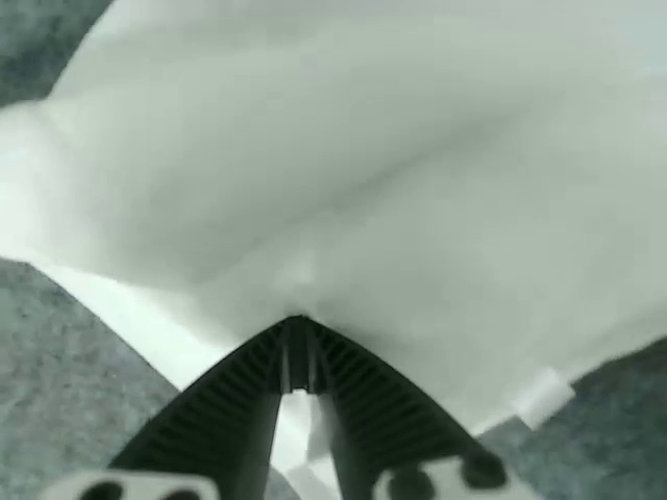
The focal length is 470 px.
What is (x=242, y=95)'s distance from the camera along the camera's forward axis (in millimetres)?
108

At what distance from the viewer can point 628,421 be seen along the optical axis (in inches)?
5.30

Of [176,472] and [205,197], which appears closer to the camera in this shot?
[176,472]

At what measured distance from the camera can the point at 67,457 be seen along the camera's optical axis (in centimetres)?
14.2

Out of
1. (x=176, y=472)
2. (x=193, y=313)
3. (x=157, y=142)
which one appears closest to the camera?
(x=176, y=472)

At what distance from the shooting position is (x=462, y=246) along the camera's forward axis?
0.404 feet

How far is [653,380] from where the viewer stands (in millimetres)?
129

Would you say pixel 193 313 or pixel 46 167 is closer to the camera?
pixel 46 167

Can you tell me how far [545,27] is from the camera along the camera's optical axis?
0.101 metres

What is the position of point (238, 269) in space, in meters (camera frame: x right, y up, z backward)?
(-0.028, -0.005, -0.139)

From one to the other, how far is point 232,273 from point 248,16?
7.0 cm

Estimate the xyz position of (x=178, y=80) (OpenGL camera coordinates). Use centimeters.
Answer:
(-3.5, 3.9, -10.7)

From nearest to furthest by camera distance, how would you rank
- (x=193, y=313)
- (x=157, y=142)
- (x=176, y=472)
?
(x=176, y=472) < (x=157, y=142) < (x=193, y=313)

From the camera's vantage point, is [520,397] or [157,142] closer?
[157,142]

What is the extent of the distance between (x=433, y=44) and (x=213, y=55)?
1.91 inches

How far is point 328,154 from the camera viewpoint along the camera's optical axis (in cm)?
11.4

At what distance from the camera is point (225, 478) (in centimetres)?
9.1

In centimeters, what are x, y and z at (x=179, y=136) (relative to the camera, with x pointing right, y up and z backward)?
(-3.6, 2.7, -11.1)

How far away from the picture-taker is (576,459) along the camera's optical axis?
14.0 cm

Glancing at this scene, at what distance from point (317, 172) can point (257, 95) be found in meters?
0.023

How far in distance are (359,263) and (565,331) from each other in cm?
5.9

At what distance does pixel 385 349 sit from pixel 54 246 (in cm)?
9.4

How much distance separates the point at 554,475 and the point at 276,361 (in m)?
0.092
